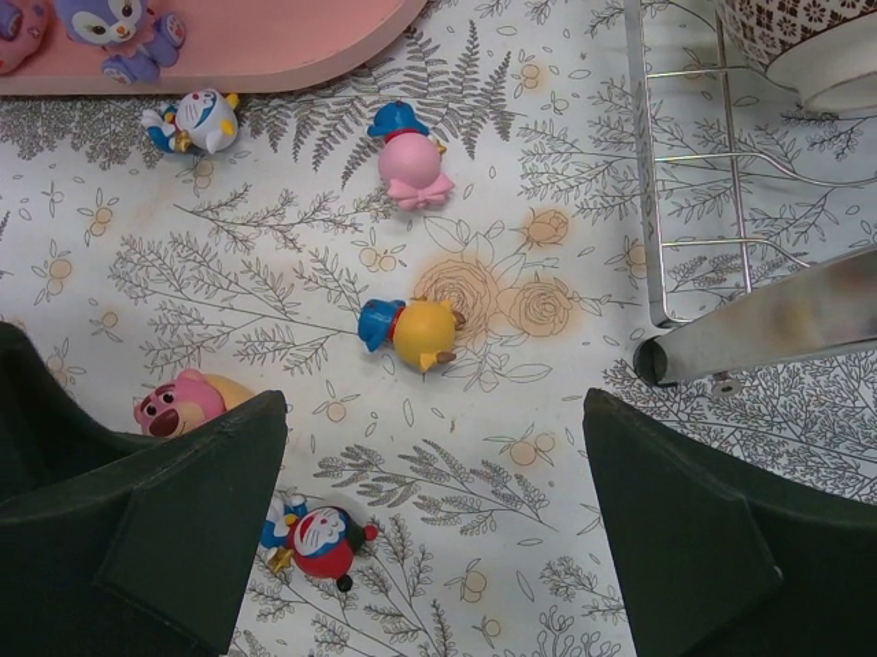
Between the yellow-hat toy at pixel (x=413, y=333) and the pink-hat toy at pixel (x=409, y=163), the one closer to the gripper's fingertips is the yellow-hat toy.
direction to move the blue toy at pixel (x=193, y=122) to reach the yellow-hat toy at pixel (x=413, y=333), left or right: right
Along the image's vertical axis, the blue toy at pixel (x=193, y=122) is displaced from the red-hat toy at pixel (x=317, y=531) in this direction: up.
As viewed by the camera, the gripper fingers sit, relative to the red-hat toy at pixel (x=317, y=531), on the right.
